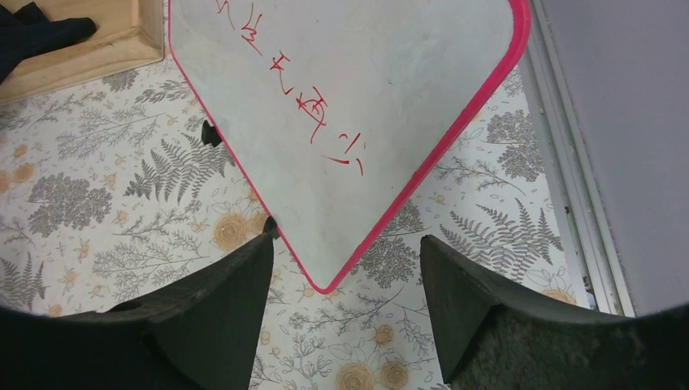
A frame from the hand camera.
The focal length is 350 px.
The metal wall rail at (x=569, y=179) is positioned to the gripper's right.
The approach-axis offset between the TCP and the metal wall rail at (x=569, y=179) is 19.7 cm.
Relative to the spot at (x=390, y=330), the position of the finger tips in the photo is higher.
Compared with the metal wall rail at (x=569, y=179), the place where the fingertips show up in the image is lower.
